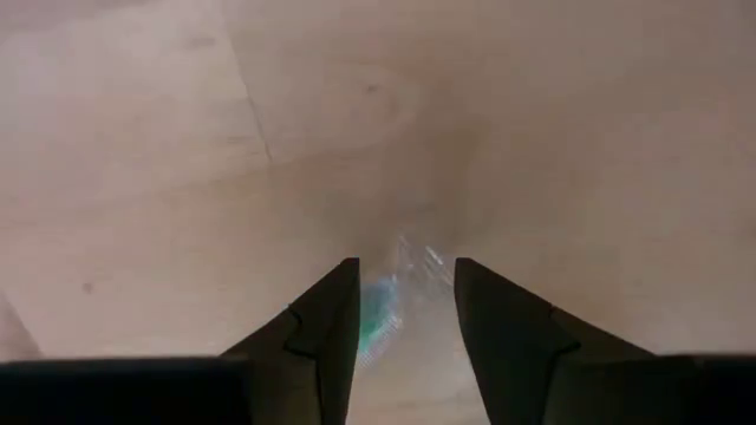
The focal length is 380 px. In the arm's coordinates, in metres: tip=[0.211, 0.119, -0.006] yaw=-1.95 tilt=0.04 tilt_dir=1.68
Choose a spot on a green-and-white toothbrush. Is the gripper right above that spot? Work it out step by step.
Green-and-white toothbrush: pixel (390, 299)
Spot straight below the gripper: (411, 255)
Offset right in the picture ≈ -0.006 m
Offset up in the picture ≈ -0.015 m
Picture right, in the arm's axes = (cos(yaw), sin(yaw)) = (cos(-1.95), sin(-1.95)) = (-0.370, -0.929)
Picture up, in the arm's axes = (-sin(yaw), cos(yaw)) = (0.929, -0.370)
Move = offset right * picture right + offset up * picture up = -0.006 * (-0.370, -0.929) + (-0.015) * (0.929, -0.370) = (-0.012, 0.011) m
Target = tip + move = (0.211, 0.119) + (-0.012, 0.011) = (0.199, 0.130) m
Distance to move = sqrt((-0.012)^2 + 0.011^2) = 0.016 m
Lined up (within 0.02 m)? 0.016 < 0.02, so yes
